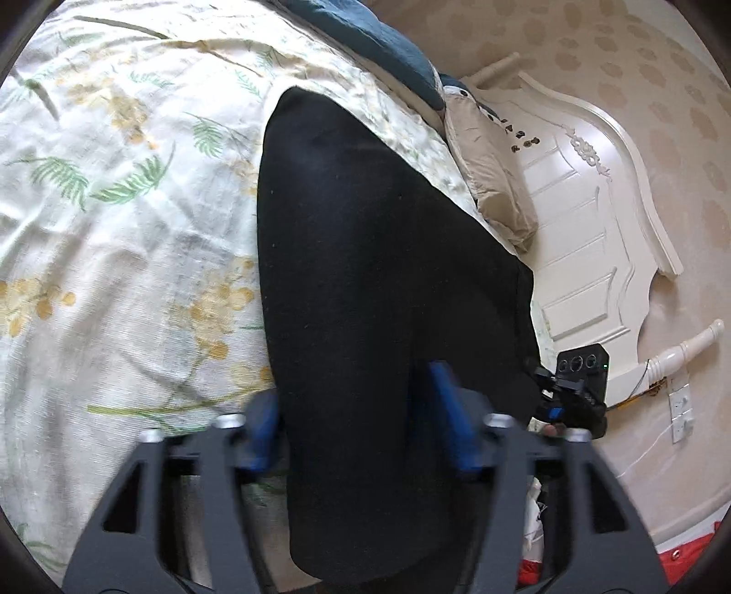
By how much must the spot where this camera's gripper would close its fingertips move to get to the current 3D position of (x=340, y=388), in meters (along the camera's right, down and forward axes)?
(-0.009, 0.000, -0.027)

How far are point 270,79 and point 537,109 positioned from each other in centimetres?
118.7

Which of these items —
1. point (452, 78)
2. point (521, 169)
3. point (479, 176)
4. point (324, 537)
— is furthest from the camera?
point (521, 169)

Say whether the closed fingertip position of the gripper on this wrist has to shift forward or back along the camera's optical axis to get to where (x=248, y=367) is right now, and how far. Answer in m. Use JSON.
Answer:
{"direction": "back", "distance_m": 0.022}

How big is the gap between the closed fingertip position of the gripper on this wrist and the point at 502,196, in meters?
0.662

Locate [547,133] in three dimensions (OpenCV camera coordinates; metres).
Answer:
(0.721, -0.647, 0.800)

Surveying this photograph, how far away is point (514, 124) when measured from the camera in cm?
90.7

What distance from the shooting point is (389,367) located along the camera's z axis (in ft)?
0.374

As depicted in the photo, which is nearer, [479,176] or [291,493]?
[291,493]

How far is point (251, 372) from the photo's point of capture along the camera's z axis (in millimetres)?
108

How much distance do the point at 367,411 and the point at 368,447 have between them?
0.015 meters

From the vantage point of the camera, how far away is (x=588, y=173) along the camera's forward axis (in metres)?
0.678

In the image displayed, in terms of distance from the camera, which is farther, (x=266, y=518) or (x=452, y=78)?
(x=452, y=78)

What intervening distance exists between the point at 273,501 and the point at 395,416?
0.210 feet

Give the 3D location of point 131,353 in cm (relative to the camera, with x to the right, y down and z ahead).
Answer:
(-8.3, 2.0, 7.3)

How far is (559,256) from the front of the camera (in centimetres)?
73.5

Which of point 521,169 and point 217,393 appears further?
point 521,169

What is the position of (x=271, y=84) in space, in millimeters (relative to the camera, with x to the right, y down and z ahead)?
(-93, -210, 209)

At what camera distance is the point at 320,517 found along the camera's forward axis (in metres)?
0.085

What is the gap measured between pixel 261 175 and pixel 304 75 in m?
0.252

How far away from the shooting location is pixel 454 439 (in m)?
0.075

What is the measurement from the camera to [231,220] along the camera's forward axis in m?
0.128

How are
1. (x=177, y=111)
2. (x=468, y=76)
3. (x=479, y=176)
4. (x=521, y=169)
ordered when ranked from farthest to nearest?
(x=468, y=76)
(x=521, y=169)
(x=479, y=176)
(x=177, y=111)

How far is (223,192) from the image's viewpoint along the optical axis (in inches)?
5.11

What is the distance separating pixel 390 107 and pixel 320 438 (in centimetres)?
61.8

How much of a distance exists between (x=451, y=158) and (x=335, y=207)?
2.227 feet

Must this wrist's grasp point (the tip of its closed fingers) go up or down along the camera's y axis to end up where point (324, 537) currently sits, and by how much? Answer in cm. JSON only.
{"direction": "down", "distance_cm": 6.1}
